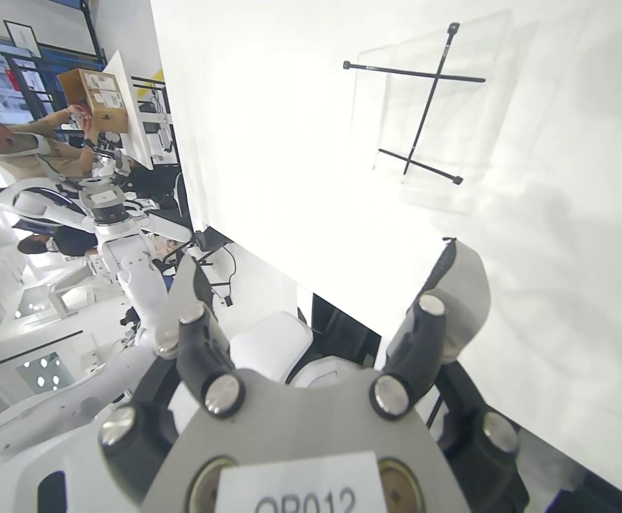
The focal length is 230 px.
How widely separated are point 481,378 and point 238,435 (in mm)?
240

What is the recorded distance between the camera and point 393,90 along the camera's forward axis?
192 mm

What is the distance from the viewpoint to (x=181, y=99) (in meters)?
0.530

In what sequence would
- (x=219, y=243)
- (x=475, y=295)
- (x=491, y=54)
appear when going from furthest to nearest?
(x=219, y=243), (x=491, y=54), (x=475, y=295)

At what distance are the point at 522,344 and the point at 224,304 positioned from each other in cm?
346.1

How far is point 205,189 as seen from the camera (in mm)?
571

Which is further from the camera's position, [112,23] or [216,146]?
[112,23]

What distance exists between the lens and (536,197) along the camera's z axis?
0.147 meters

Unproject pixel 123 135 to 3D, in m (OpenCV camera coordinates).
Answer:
(-1.445, -0.833, 1.616)

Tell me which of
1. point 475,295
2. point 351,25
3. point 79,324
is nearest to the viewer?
point 475,295

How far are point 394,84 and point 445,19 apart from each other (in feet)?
0.155

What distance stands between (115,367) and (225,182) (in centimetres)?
54.9

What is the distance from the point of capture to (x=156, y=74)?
92.13 inches

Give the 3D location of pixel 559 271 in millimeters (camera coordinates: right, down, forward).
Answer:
(166, 17, 148)

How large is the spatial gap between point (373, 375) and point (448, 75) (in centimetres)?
21.0

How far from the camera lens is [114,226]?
1.610ft

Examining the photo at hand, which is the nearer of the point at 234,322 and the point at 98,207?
the point at 98,207

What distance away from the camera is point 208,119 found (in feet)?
1.498

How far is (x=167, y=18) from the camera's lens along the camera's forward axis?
1.530 ft

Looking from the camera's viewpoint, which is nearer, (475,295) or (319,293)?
(475,295)

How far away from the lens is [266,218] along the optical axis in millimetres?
394

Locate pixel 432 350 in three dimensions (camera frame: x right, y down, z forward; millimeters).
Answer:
(37, 33, 69)

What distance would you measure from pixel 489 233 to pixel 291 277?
286mm
